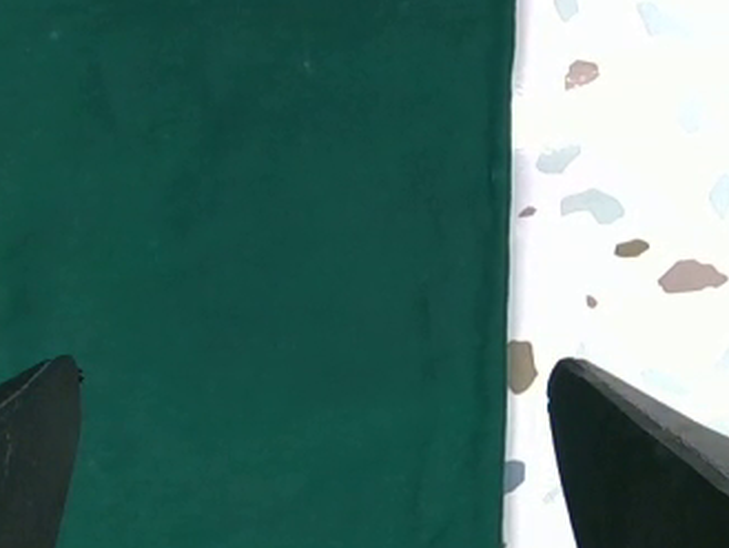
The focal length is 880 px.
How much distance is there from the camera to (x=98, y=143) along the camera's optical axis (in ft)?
0.850

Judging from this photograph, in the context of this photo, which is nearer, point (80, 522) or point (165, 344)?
point (165, 344)

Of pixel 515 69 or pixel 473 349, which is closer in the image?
pixel 515 69

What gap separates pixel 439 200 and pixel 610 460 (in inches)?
6.16

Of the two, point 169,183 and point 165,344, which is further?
point 165,344

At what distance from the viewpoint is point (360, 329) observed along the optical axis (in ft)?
0.943

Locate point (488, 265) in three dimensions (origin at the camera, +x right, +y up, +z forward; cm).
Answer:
(3.9, 0.3, 27.9)

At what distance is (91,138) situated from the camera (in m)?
0.258

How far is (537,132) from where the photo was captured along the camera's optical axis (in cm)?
26.4

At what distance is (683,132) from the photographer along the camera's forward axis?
0.868 feet

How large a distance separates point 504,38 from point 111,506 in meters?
0.213

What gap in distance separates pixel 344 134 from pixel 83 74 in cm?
7.9

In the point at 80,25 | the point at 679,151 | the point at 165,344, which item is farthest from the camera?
the point at 165,344

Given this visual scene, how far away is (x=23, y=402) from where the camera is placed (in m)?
0.120

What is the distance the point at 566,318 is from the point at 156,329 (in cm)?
13.5

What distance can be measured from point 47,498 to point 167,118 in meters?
0.150

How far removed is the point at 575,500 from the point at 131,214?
176 mm

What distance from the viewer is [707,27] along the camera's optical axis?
0.252 metres

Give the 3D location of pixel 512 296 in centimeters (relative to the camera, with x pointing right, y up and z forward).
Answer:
(4.8, -0.7, 28.7)

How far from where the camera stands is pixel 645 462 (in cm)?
10.8

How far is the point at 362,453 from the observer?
0.307m

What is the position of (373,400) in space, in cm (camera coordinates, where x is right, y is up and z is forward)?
(0.3, -4.3, 29.9)

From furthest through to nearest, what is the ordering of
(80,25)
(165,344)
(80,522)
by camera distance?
(80,522)
(165,344)
(80,25)
